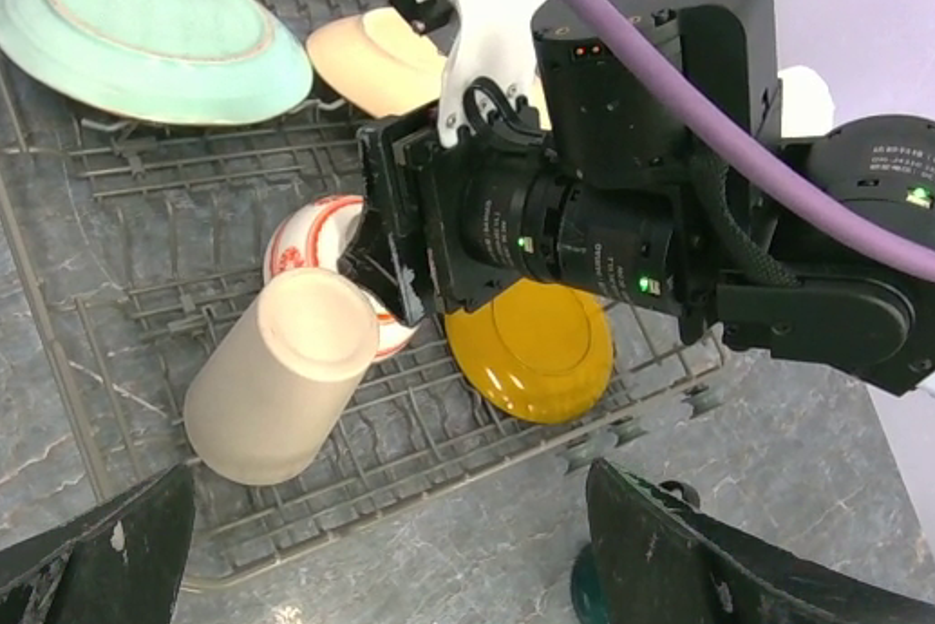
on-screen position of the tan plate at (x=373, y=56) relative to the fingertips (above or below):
above
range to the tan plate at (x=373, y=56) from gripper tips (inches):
16.3
